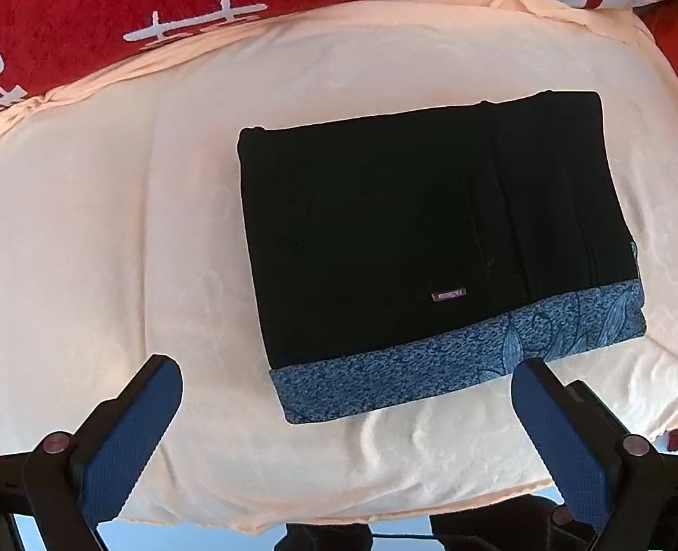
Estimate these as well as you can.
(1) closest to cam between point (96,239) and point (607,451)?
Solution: point (607,451)
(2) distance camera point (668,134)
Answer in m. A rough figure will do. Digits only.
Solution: 0.36
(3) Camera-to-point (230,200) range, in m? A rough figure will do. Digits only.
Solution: 0.37
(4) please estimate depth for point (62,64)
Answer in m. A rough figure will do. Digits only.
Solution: 0.34
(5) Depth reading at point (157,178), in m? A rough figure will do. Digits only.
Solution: 0.38
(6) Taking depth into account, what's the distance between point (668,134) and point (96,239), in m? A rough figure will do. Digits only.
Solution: 0.71
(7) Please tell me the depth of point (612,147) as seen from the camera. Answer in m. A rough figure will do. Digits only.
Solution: 0.36
